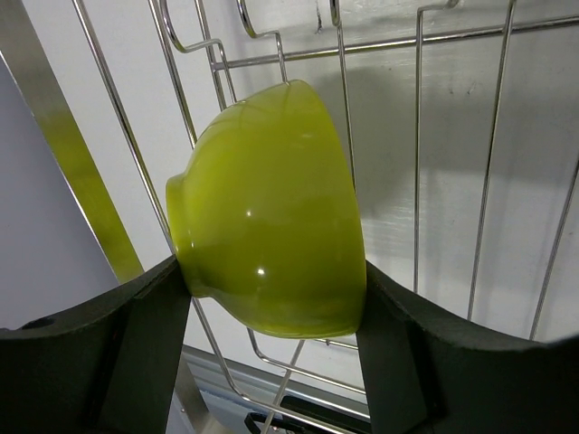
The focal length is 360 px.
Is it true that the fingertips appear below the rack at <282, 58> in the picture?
yes
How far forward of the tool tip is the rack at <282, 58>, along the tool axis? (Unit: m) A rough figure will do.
0.08 meters
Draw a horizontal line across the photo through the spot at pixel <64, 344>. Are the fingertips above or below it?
above
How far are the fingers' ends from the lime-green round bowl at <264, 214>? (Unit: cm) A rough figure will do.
4 centimeters
